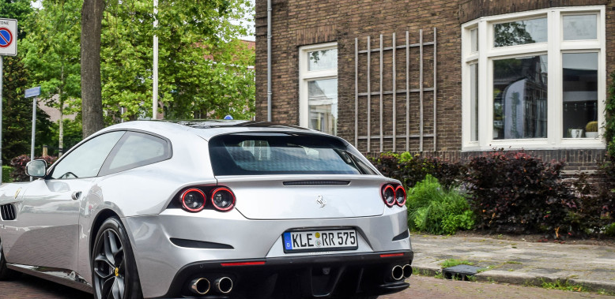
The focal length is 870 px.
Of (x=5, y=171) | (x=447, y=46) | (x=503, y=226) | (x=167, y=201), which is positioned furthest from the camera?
(x=5, y=171)

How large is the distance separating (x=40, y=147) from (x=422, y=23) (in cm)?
4973

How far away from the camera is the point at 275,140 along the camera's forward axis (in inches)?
240

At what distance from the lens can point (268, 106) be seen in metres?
18.7

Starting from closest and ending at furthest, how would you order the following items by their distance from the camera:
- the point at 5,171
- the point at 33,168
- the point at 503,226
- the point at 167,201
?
the point at 167,201 → the point at 33,168 → the point at 503,226 → the point at 5,171

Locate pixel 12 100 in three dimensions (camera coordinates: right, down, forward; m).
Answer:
(-19.43, -3.26, 56.35)

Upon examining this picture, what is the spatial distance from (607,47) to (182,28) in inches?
322

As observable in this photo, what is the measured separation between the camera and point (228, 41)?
42816 millimetres

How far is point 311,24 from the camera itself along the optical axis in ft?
58.9

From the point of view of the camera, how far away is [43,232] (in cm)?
704

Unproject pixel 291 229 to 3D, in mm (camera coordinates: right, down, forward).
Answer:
(-103, 511, 5530)

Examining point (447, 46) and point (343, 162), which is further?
point (447, 46)

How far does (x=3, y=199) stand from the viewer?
26.1 ft

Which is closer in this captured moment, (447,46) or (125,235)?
(125,235)

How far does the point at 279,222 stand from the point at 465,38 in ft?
35.3

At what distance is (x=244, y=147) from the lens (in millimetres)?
5902

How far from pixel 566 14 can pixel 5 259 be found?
10.0 metres

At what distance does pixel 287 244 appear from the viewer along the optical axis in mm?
5505

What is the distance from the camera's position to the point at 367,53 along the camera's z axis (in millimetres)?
16899

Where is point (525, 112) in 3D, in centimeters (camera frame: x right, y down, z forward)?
(356, -60, 1476)

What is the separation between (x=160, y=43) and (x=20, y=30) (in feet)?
83.8

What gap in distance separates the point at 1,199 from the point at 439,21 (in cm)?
994

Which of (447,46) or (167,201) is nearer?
(167,201)
